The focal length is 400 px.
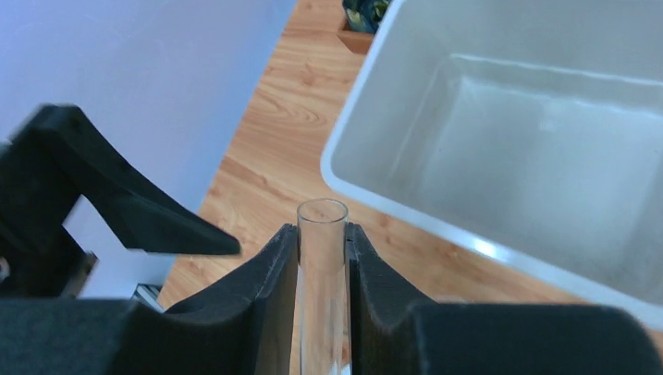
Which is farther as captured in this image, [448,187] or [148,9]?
[148,9]

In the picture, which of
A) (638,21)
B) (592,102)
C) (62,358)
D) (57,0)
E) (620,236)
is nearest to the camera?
(62,358)

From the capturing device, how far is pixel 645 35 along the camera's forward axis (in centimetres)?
29.1

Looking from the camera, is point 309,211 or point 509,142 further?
point 509,142

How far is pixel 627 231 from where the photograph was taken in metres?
0.346

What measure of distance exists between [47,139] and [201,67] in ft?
1.611

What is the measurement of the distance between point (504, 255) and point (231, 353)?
0.791 ft

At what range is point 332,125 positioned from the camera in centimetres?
56.3

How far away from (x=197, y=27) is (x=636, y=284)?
643 mm

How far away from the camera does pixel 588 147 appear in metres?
0.381

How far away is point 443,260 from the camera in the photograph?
1.407 ft

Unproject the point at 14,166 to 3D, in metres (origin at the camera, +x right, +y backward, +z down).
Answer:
(-0.144, -0.181, -0.010)

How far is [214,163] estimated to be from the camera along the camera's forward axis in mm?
730

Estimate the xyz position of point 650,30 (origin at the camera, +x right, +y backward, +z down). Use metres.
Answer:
(0.235, -0.285, -0.116)

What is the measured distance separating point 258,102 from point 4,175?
1.649ft

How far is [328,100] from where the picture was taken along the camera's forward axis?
1.900 feet

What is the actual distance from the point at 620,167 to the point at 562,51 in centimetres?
12.2

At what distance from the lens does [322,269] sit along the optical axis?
14.3 cm

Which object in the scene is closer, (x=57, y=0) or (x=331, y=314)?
(x=331, y=314)

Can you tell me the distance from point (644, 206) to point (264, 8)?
624 millimetres

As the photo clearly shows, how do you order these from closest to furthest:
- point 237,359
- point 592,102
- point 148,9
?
point 237,359, point 592,102, point 148,9

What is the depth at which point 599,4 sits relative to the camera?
284 millimetres

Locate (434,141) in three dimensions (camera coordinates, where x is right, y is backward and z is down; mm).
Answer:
(122, -468, -54)
